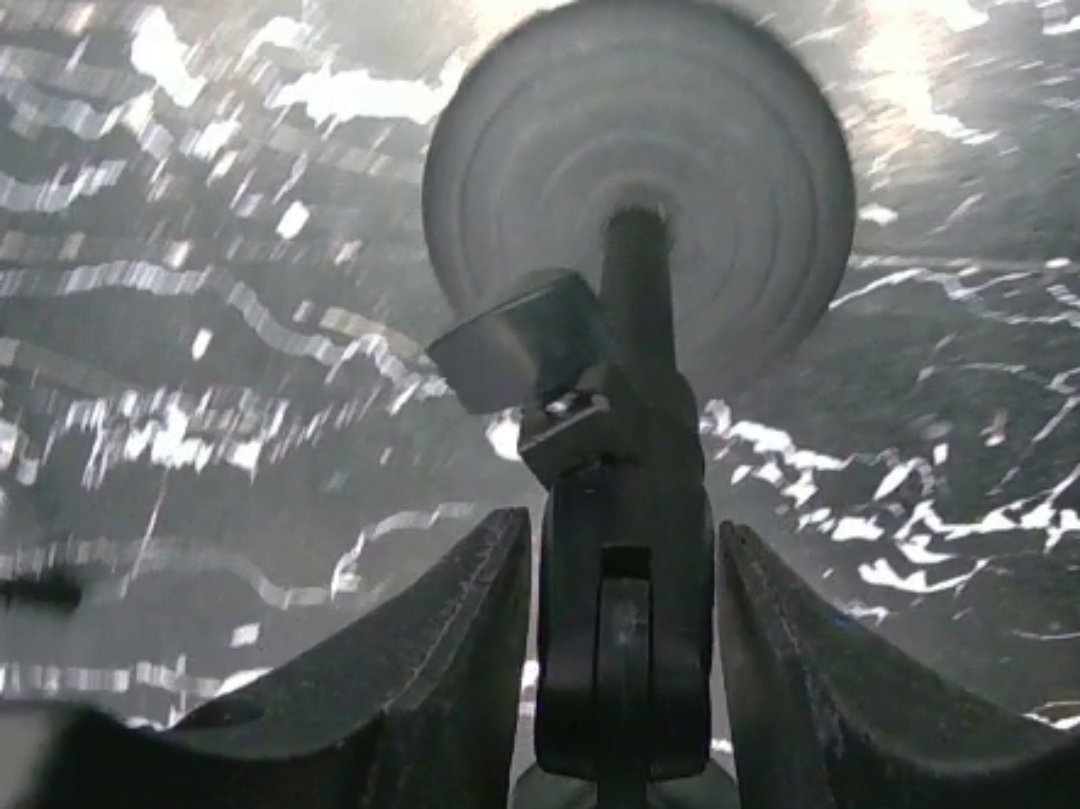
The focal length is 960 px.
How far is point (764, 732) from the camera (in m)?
0.10
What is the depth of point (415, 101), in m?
0.26
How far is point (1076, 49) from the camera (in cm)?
25.3
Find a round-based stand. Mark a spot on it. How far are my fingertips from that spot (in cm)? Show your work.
Where the fingertips would meet: at (623, 541), depth ≈ 14.9 cm
Round-based stand: at (630, 98), depth ≈ 25.6 cm
Forward = object depth - fingertip depth = 25.6 - 14.9 = 10.7 cm
Right of the fingertips ≈ 0.0 cm
Down from the fingertips ≈ -10.6 cm
Total distance = sqrt(forward^2 + right^2 + down^2) = sqrt(10.7^2 + 0.0^2 + (-10.6)^2) = 15.1 cm
